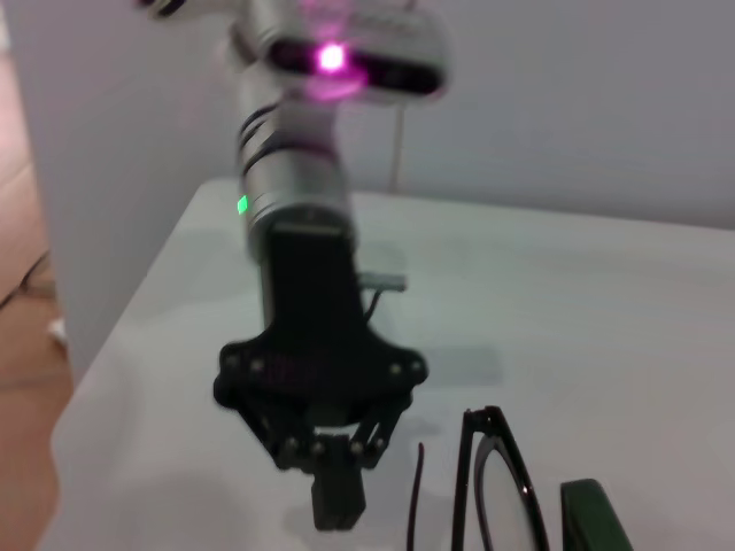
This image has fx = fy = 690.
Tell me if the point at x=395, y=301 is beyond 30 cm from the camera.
Yes.
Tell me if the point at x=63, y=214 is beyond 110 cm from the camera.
No.
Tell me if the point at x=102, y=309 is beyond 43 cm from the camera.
Yes.
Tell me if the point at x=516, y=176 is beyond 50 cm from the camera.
Yes.
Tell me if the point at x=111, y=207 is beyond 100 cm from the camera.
No.
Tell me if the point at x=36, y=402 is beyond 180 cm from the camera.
No.
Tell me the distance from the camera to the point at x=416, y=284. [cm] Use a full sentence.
The point at x=416, y=284 lies at roughly 58.9 cm from the camera.
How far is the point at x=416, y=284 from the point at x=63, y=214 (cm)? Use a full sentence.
The point at x=63, y=214 lies at a distance from the point at x=416, y=284 of about 42.1 cm.
